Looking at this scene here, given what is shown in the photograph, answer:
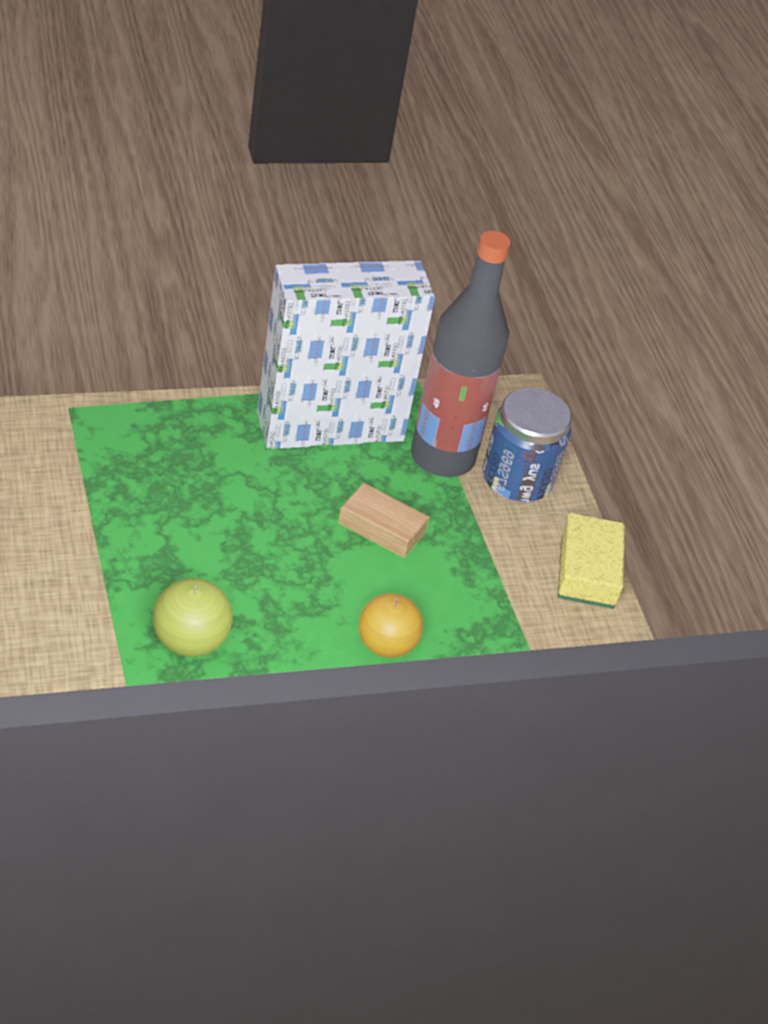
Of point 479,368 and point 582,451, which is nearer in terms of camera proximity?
point 479,368

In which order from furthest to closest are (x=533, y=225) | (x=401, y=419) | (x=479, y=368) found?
1. (x=533, y=225)
2. (x=401, y=419)
3. (x=479, y=368)

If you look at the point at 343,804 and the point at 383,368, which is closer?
the point at 343,804

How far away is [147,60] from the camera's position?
3.618m

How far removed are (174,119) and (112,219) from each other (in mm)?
380

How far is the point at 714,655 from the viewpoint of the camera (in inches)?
37.70

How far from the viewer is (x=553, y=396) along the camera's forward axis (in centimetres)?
181.0

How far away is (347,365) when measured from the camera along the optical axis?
1770mm

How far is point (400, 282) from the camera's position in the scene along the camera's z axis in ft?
5.687

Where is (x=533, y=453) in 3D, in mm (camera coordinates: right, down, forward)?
(161, -63, 1778)

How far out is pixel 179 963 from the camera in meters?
1.075

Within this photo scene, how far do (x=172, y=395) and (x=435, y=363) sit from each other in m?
0.320

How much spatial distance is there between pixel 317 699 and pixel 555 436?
923mm

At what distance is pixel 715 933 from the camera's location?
4.015 feet

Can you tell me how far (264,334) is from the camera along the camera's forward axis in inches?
119.78

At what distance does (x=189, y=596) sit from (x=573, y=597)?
0.420 m

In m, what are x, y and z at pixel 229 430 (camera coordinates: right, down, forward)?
(-0.173, -0.091, 1.847)
